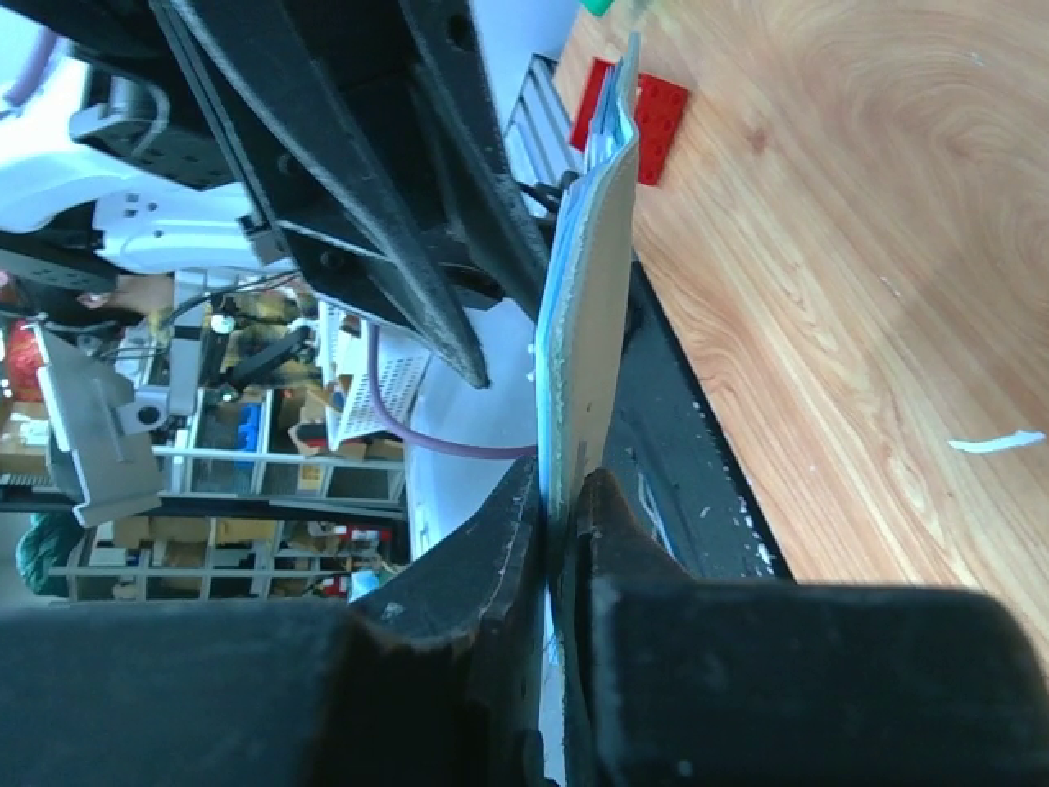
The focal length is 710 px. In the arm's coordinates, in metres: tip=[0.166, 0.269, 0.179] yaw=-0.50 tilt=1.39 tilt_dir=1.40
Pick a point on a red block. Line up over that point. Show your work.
Red block: at (661, 102)
Going straight down, the gripper lands at: (1029, 521)
Error right in the picture ≈ -0.164 m
Error up in the picture ≈ 0.280 m
Picture right, in the arm's axes = (cos(yaw), sin(yaw)) = (cos(-0.50), sin(-0.50)) = (0.878, -0.479)
Picture up, in the arm's axes = (-sin(yaw), cos(yaw)) = (0.479, 0.878)
Move = error right × picture right + error up × picture up = -0.164 × (0.878, -0.479) + 0.280 × (0.479, 0.878) = (-0.010, 0.324) m
New position = tip + move = (0.166, 0.269) + (-0.010, 0.324) = (0.156, 0.593) m
Length of the move = √((-0.010)² + 0.324²) = 0.324 m
Lined up before the move (within 0.02 m)? 0.324 ≥ 0.02, so no
